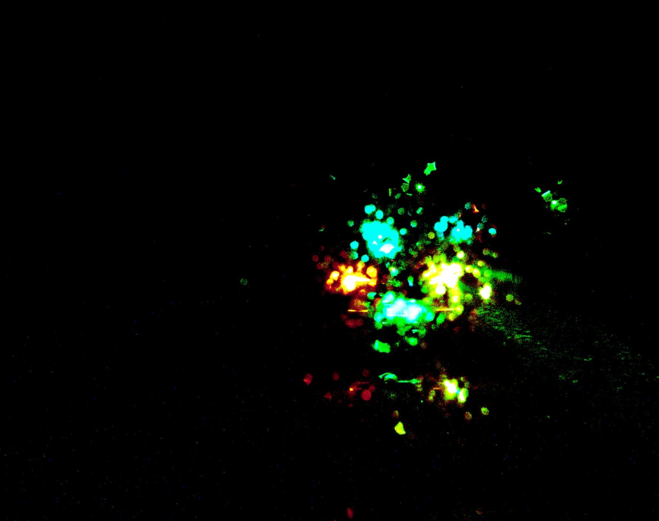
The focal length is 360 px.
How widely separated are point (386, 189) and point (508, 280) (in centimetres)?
4010

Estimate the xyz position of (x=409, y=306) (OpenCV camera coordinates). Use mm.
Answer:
(1101, 631, 4817)

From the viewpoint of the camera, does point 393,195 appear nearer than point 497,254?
No

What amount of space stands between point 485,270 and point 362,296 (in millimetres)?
9998

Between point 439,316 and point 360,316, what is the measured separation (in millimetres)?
1089

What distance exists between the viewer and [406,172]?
5037 cm

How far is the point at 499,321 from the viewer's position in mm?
6110

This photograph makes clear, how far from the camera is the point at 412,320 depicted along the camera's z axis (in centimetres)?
480

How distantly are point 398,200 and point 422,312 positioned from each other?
45.4m

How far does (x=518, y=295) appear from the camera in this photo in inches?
339

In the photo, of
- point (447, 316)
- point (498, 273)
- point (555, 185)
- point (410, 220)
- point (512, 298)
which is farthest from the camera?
point (410, 220)

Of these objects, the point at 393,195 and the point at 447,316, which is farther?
the point at 393,195

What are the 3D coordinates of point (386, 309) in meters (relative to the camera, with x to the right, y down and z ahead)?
(0.79, 0.65, 4.85)

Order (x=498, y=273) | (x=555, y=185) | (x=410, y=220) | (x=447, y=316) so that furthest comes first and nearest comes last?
(x=410, y=220) > (x=555, y=185) > (x=498, y=273) > (x=447, y=316)

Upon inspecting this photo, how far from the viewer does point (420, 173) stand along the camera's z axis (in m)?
49.4

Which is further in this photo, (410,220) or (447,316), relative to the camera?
(410,220)

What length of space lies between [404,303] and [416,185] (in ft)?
149

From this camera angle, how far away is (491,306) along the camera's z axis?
24.3ft

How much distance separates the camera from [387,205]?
161ft

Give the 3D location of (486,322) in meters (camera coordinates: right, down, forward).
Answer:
(2.89, 1.14, 6.28)

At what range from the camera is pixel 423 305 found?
4.79 metres

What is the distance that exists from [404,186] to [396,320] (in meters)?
45.7

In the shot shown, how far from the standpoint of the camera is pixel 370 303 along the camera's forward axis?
4.97 m
